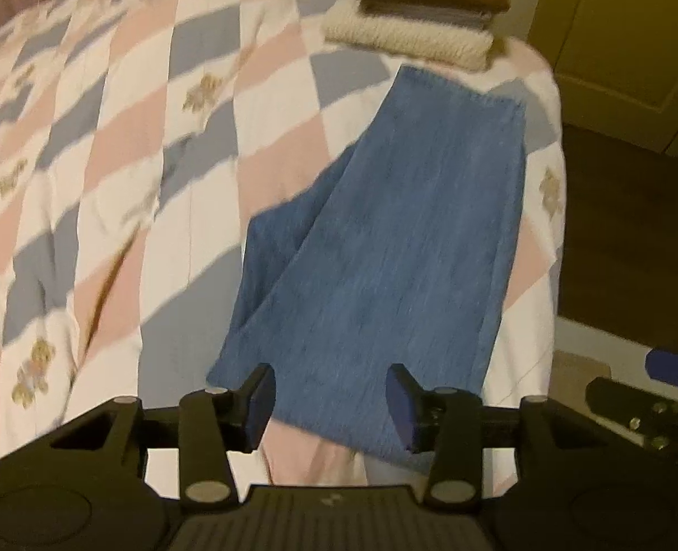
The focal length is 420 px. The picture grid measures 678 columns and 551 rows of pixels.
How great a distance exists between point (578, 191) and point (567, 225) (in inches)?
6.52

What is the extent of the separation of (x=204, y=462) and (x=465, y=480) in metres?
0.047

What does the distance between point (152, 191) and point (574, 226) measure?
1181 millimetres

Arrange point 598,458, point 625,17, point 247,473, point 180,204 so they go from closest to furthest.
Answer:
1. point 598,458
2. point 247,473
3. point 180,204
4. point 625,17

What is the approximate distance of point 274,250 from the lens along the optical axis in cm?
38.7

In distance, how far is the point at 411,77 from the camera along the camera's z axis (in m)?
0.490

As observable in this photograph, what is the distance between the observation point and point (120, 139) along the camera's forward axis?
52.0 centimetres

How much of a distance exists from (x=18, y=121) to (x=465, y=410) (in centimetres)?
84.6

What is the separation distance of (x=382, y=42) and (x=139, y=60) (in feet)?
1.321

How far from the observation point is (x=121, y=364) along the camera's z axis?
1.204 ft

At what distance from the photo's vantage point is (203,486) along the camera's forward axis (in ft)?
0.203

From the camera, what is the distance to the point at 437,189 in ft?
1.448

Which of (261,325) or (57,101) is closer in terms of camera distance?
(261,325)

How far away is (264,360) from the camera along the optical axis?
34.8 cm

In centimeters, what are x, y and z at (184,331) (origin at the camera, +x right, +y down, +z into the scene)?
(-14.8, 5.4, 38.2)

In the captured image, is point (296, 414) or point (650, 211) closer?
point (296, 414)

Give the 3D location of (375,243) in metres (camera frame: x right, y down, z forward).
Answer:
(0.035, -0.031, 0.411)

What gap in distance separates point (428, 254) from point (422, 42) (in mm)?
393

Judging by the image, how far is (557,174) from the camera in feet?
1.599

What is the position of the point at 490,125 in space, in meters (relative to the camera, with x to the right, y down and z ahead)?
(0.188, -0.185, 0.474)

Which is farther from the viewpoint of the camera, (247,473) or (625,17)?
(625,17)

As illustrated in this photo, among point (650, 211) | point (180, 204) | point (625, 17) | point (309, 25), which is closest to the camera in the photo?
point (180, 204)

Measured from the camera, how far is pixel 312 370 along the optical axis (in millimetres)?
352
